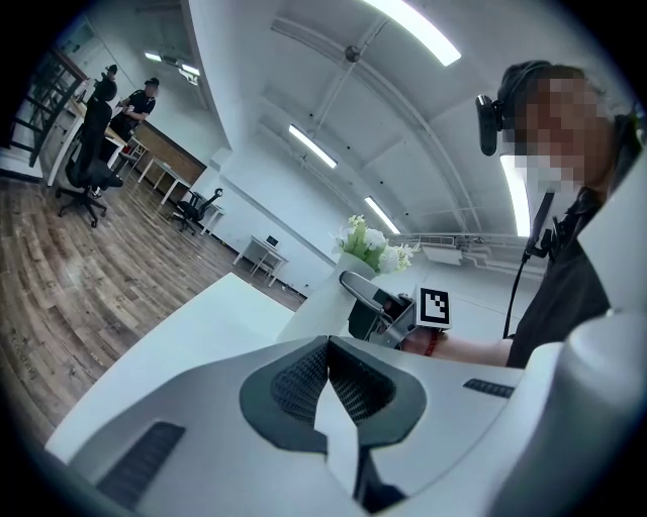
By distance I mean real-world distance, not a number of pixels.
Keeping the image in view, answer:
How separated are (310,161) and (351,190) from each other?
137.5 centimetres

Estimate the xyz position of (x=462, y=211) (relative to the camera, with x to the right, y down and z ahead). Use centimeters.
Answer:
(266.8, -93.8, 232.0)

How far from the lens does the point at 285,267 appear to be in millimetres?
4240

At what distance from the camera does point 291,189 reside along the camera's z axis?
3.963 metres

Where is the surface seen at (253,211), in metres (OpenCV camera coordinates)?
(-1.956, -1.286, 3.765)

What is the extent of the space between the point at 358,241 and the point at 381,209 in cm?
338.2

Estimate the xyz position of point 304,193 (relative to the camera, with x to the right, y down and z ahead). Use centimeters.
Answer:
(-60.3, -187.2, 408.8)

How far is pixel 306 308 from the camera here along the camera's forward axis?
250mm

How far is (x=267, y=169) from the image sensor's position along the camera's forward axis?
3675 mm

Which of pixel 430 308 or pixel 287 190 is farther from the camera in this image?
pixel 287 190

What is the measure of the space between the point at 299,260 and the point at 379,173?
10.055 feet

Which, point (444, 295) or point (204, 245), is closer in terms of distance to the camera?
point (444, 295)

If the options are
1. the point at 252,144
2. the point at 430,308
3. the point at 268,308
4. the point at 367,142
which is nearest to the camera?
the point at 430,308

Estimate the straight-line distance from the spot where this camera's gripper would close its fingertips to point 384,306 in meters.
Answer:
0.132

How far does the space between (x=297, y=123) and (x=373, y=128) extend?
1.709m

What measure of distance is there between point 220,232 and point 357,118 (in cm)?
411.1

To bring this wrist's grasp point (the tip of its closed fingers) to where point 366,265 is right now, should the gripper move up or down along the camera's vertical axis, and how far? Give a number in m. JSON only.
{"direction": "up", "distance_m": 0.044}

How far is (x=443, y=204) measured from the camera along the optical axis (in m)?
2.628

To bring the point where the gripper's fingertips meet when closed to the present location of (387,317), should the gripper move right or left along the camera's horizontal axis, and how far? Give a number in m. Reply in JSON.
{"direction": "right", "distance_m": 0.085}

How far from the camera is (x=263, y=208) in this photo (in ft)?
12.557

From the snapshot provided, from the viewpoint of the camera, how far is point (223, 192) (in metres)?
3.431

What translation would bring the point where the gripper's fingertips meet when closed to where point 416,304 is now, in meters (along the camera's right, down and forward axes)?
(0.122, 0.012, 0.088)

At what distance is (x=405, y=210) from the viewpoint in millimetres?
3568

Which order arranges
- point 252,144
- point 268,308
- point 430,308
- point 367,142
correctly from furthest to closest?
point 252,144, point 367,142, point 268,308, point 430,308

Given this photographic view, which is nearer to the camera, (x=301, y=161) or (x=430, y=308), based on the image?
(x=430, y=308)

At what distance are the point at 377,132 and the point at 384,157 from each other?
52.7 centimetres

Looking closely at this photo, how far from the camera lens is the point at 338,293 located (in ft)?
0.803
